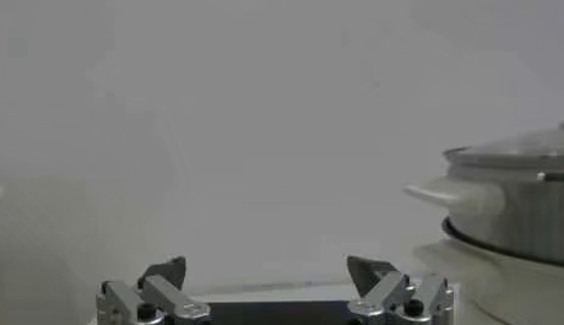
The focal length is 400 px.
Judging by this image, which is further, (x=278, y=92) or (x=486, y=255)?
(x=278, y=92)

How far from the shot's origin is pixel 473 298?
0.35m

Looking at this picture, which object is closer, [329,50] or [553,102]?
[329,50]

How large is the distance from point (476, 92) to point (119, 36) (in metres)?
0.59

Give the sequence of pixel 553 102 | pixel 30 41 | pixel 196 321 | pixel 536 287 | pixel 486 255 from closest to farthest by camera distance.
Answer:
pixel 196 321
pixel 536 287
pixel 486 255
pixel 30 41
pixel 553 102

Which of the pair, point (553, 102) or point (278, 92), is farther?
point (553, 102)

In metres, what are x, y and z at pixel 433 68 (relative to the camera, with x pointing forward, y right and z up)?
(0.683, 0.245, 0.154)

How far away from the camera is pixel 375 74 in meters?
0.67

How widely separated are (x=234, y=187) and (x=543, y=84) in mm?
541

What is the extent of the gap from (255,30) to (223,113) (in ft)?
0.47

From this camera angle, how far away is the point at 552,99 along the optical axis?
0.71 meters

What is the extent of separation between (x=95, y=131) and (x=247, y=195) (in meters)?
0.27

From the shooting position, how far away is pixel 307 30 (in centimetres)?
65.7

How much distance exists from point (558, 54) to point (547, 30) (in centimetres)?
4.5

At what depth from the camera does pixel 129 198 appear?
2.092 feet

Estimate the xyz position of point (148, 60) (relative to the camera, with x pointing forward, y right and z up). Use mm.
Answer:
(633, -215, 163)

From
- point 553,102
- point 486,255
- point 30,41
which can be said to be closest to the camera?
point 486,255

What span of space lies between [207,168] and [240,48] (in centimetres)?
20.1

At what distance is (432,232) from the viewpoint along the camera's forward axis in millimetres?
697

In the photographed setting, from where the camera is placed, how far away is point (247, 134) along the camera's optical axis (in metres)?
0.66

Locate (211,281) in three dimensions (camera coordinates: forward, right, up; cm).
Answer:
(65.8, -11.8, -19.7)

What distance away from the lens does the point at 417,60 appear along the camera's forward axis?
0.68 metres

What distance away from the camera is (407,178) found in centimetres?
68.9
